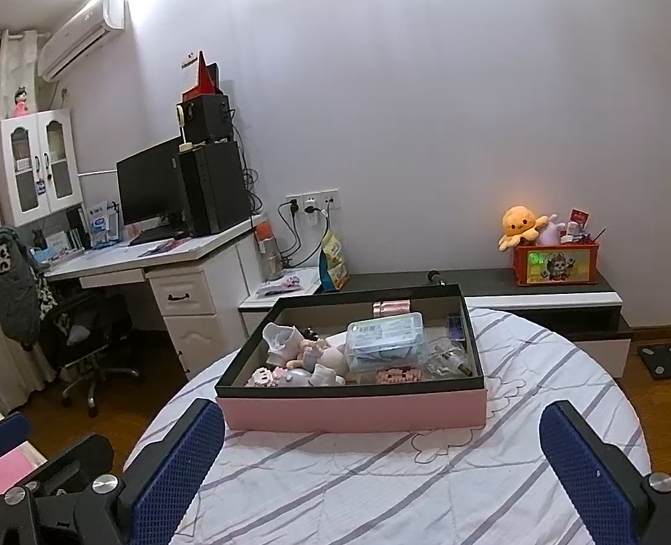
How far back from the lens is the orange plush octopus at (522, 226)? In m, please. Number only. 1.270
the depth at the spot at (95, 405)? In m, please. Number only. 1.621
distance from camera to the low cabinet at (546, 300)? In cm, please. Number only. 115.9
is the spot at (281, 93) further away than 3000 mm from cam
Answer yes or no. no
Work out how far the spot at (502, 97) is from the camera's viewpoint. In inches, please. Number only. 50.5
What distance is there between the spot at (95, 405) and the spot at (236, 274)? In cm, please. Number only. 110.9
